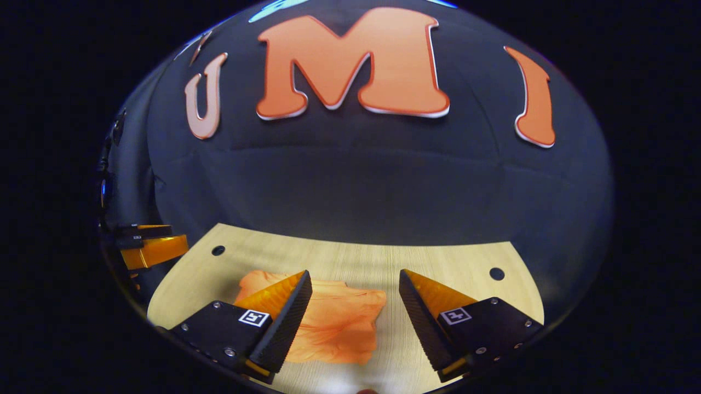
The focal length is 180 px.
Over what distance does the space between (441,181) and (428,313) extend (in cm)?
29.7

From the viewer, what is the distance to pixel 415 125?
25.2cm

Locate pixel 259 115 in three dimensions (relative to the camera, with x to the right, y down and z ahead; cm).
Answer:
(-18.2, -19.8, 27.8)

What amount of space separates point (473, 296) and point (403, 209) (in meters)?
0.29

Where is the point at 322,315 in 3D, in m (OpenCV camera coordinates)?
(-0.054, 0.240, 0.263)

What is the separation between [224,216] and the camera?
521 mm

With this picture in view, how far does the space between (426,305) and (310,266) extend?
369mm

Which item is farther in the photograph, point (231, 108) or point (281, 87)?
point (231, 108)

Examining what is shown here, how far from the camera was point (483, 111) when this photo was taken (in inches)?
7.87

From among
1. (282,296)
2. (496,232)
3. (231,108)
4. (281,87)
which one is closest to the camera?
(282,296)

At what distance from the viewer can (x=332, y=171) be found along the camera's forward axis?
34.1 centimetres

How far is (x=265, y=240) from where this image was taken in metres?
0.49

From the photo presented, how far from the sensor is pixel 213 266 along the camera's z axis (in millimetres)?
357

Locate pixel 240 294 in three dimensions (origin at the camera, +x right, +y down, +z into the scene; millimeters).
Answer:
(-246, 233, 285)

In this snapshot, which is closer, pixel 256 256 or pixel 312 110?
pixel 312 110

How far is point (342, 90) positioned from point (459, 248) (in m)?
0.52

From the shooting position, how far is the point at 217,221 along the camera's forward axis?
21.13 inches

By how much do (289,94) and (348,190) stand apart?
24.8 centimetres

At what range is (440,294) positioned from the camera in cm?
9.1

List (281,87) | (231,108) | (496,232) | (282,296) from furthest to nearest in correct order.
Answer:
(496,232), (231,108), (281,87), (282,296)

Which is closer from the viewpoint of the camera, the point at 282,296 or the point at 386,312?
the point at 282,296

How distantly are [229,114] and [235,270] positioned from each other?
0.44 m

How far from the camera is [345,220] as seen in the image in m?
0.43
